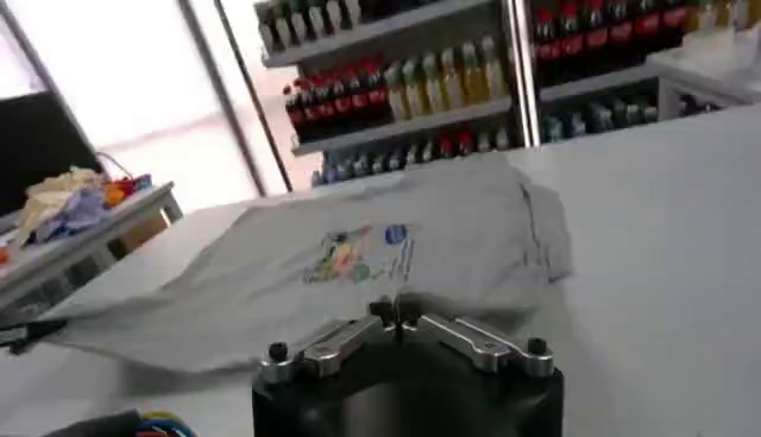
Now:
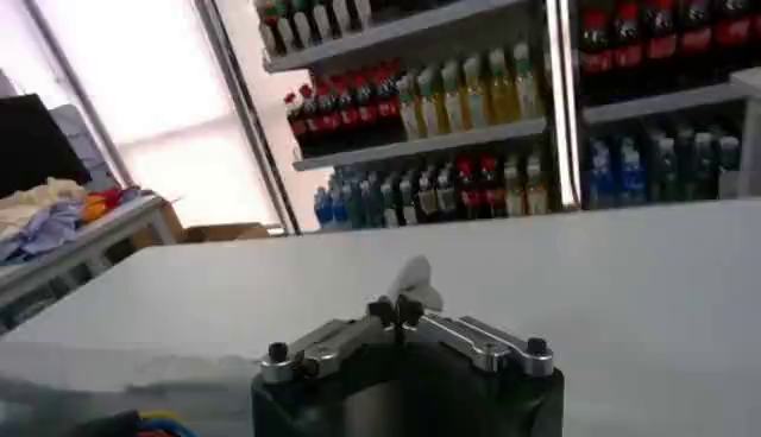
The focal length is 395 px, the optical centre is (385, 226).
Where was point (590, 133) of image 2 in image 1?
[545, 111]
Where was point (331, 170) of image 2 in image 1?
[321, 156]
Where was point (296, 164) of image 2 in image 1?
[295, 150]
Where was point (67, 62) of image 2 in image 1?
[42, 67]
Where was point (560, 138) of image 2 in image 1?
[523, 113]
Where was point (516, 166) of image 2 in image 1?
[488, 141]
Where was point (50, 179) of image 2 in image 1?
[74, 169]
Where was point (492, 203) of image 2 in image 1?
hidden
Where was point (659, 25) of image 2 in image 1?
[594, 20]
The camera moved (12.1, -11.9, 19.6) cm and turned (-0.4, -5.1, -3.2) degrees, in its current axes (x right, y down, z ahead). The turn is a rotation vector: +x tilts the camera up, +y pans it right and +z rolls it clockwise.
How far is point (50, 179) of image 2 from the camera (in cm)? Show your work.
Match in image 1: (74, 169)
Lens distortion: small
Corrected for the turn = (74, 169) rotated by (0.4, 5.1, 3.2) degrees = (130, 154)
Parallax in x = 130 - 50 = 80 px
Pixels from centre = 130 - 385 = -255 px
Depth = (focal length * move right - pixels from centre * move ahead) / parallax = (395 * 12.1 - (-255) * 19.6) / 80 = (4779.5 - (-4998)) / 80 = 9777.5 / 80 = 122.2 cm
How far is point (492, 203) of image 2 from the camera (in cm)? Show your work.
Match in image 1: hidden, so can't triangulate
Estimated depth ≈ 129.3 cm
